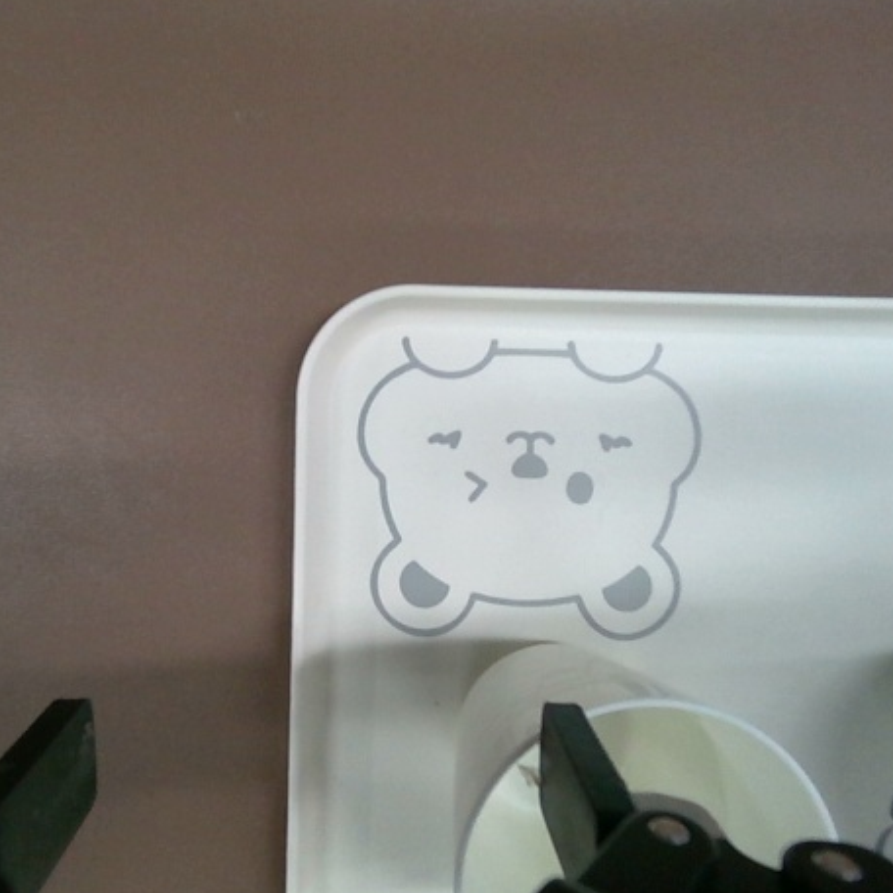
Prompt: To put the tray at <717, 492> at the image centre by turning the camera, should the camera turn right or left?
Response: Right

Prompt: If you covered the right half of this photo with your hand, would most of the cup at <682, 752> still be visible?
Response: No

Prompt: After giving the photo a quarter turn to the left, is the gripper above or below the cup at <682, 752>?
Response: Below

